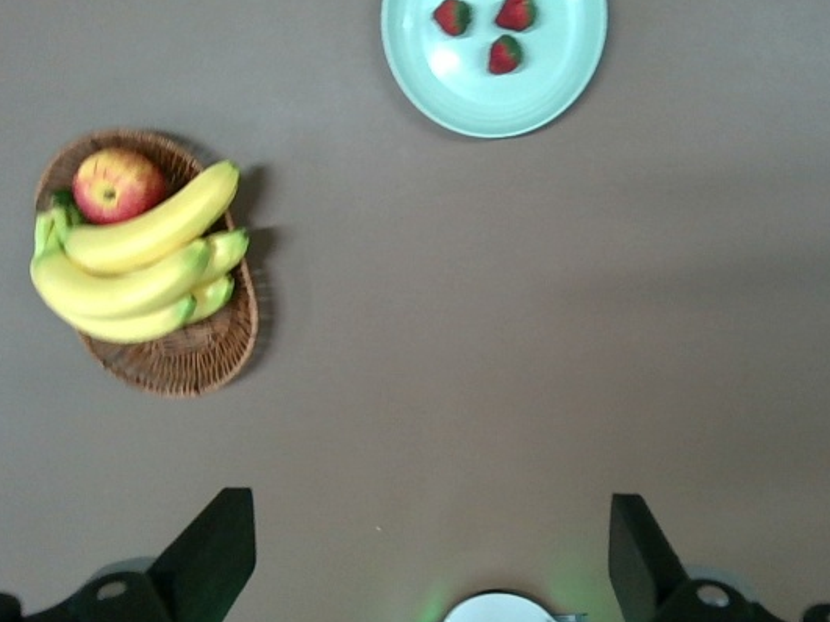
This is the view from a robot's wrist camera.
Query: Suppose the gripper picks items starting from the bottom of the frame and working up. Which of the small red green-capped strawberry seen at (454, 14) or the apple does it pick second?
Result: the small red green-capped strawberry
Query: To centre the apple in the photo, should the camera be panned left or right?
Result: left
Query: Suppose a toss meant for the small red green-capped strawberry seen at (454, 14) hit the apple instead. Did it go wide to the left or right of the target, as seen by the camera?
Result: left
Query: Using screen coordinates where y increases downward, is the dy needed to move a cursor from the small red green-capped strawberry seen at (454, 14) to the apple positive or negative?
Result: positive
